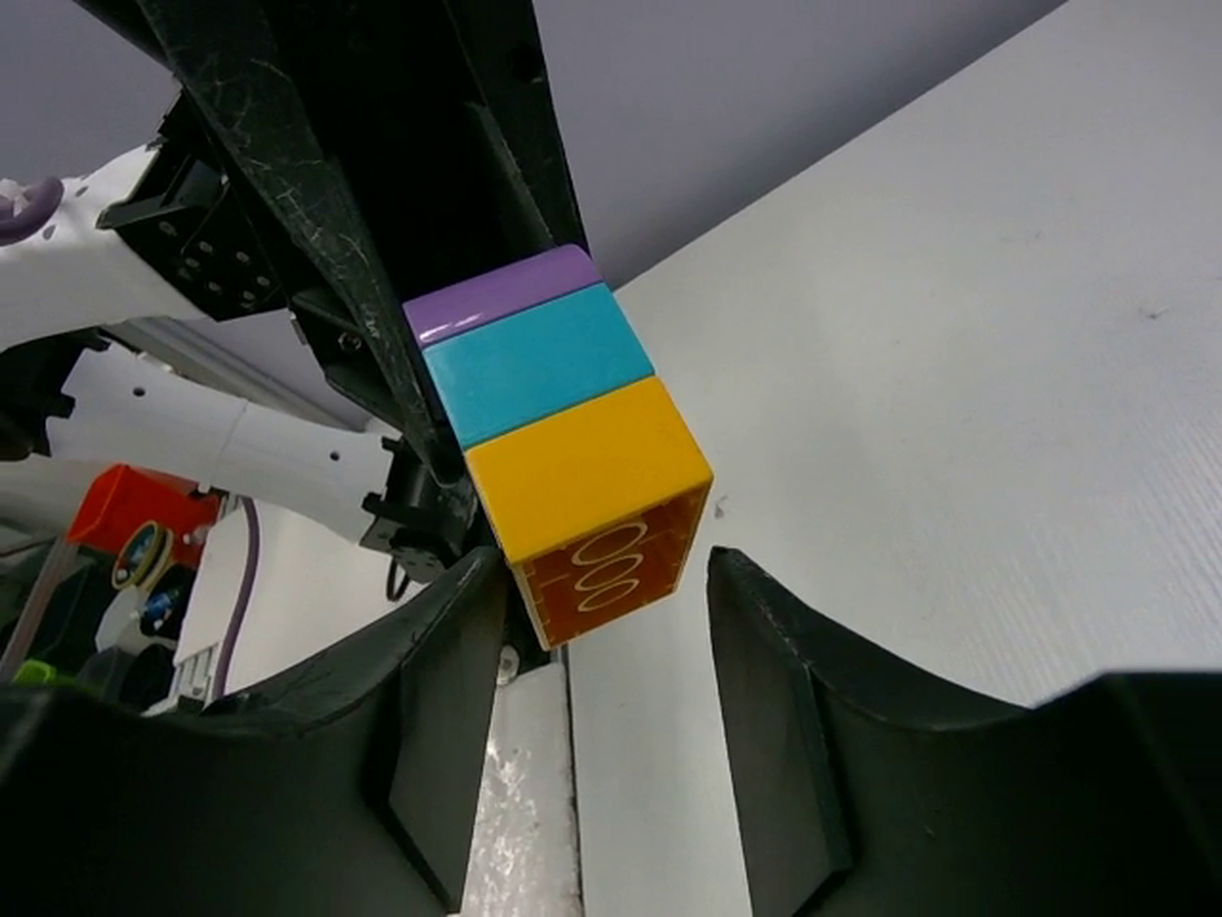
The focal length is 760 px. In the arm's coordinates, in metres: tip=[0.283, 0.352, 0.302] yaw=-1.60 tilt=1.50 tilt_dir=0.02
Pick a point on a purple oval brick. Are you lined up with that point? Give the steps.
Purple oval brick: pixel (472, 304)
Where the gripper would land if lowered vertically: (975, 811)
Offset right in the picture ≈ 0.010 m (measured parallel to the ground, though from here the point appears left of the landing spot)
Offset up in the picture ≈ 0.021 m
Picture right, in the arm's axes = (cos(yaw), sin(yaw)) = (cos(-1.60), sin(-1.60)) = (-0.029, -1.000)
Picture up, in the arm's axes = (-sin(yaw), cos(yaw)) = (1.000, -0.029)
Move = offset right · picture right + offset up · picture up = 0.010 · (-0.029, -1.000) + 0.021 · (1.000, -0.029) = (0.021, -0.011) m
Target = tip + move = (0.283, 0.352) + (0.021, -0.011) = (0.304, 0.341) m
Distance to move = √(0.021² + (-0.011)²) = 0.024 m
Lined up (within 0.02 m)? 0.024 ≥ 0.02, so no
